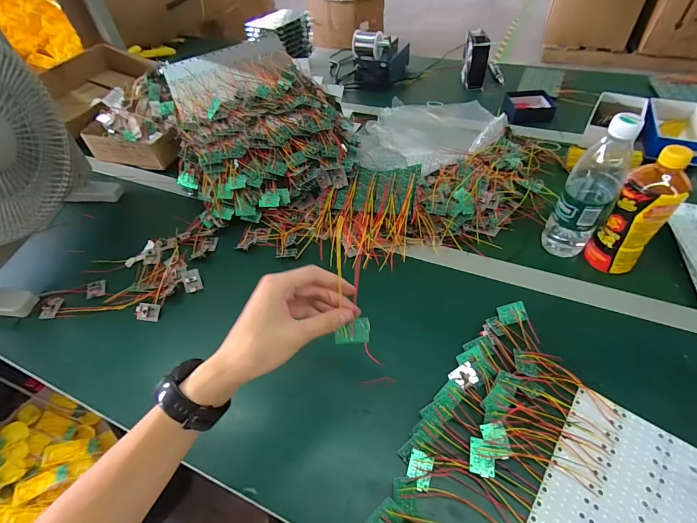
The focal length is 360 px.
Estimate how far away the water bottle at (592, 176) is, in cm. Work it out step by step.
Endpoints: (627, 112), (560, 257)
Physical size ≈ 22.6 cm
Size in the image = sqrt((627 - 560)^2 + (257 - 112)^2) = 160 px
Distance = focal length * physical size / size in the image = 360 * 22.6 / 160 = 50.9 cm
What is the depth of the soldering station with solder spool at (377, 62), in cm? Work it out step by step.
Endpoints: (379, 31), (379, 88)
Physical size ≈ 16.9 cm
Size in the image = 88 - 31 = 57 px
Distance = focal length * physical size / size in the image = 360 * 16.9 / 57 = 106.7 cm
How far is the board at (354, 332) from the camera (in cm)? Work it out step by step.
Endpoints: (335, 332), (370, 332)
Physical size ≈ 3.7 cm
Size in the image = 370 - 335 = 35 px
Distance = focal length * physical size / size in the image = 360 * 3.7 / 35 = 38.1 cm
